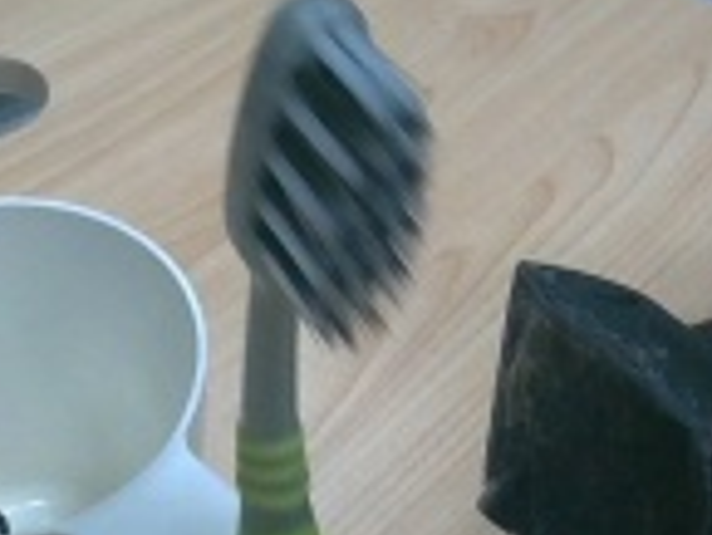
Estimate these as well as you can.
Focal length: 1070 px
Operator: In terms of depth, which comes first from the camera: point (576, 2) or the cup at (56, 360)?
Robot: The cup at (56, 360)
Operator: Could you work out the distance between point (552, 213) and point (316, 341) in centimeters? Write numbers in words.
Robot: Ten centimetres
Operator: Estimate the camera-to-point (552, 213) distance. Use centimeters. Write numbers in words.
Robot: Thirty-six centimetres
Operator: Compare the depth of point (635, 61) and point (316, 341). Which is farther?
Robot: Point (635, 61)
